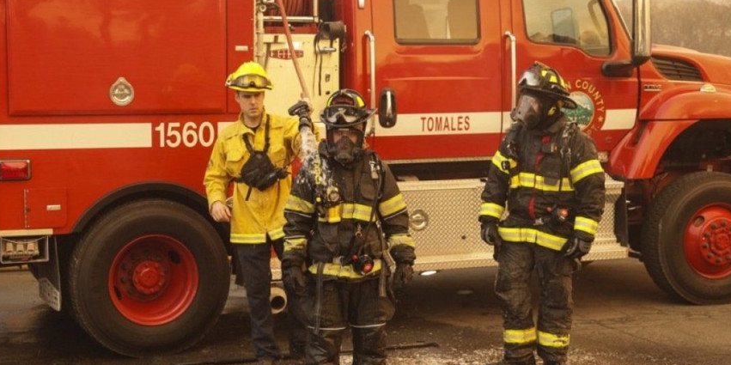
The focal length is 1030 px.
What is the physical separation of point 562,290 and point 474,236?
1352mm

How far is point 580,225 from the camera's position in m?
5.48

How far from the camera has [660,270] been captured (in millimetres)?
7400

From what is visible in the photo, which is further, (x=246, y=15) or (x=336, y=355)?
(x=246, y=15)

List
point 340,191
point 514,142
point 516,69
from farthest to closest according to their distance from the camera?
point 516,69 → point 514,142 → point 340,191

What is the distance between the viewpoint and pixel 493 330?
688 centimetres

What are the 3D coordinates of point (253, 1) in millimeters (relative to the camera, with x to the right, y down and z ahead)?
(-674, -1094, 6252)

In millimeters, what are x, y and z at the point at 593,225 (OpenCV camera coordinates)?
(1217, 229, 5484)

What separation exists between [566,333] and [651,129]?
2319mm

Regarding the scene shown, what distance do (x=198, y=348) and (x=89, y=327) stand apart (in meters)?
0.73

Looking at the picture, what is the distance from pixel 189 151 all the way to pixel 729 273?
13.4 ft

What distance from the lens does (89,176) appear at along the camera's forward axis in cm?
598

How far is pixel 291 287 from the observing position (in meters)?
4.81

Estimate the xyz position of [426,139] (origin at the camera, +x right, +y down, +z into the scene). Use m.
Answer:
(0.41, -0.29, 6.90)

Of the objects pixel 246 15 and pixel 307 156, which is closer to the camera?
pixel 307 156

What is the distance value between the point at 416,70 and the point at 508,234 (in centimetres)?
157

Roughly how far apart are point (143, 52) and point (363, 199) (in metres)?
1.93

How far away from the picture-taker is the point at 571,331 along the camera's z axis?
6.83 m

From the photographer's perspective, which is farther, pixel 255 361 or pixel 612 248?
pixel 612 248

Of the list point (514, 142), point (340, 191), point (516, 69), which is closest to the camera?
point (340, 191)

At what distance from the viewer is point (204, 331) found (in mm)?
6302

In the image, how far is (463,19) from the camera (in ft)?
22.9

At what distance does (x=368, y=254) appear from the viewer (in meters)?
4.84
